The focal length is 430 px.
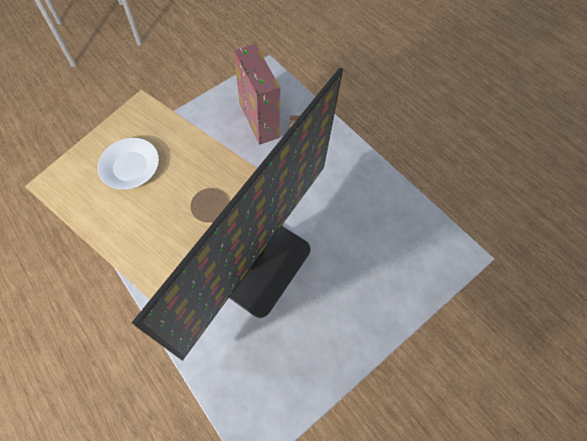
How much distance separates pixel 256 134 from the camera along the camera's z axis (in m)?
1.17

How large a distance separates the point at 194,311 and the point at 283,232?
36.8 centimetres

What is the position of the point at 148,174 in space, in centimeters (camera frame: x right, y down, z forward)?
(-39.0, -12.2, 112.1)

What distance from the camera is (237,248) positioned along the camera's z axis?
0.79 m

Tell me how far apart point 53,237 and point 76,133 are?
558mm

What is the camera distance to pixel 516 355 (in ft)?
5.59

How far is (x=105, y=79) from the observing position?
2.20 m

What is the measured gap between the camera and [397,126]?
6.996 feet

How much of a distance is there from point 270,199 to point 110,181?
536 millimetres

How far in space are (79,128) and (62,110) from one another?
165 millimetres

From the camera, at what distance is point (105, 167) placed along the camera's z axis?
1.13 m

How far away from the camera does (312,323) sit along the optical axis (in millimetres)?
995

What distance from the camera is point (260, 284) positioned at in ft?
3.33

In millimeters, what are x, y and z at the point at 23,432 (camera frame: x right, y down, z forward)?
(-955, 747, 1503)

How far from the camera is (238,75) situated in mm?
1116

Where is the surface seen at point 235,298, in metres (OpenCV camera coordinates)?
(-0.135, 0.179, 0.999)

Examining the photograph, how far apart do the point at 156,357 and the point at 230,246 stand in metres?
1.08

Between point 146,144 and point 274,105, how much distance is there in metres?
0.38
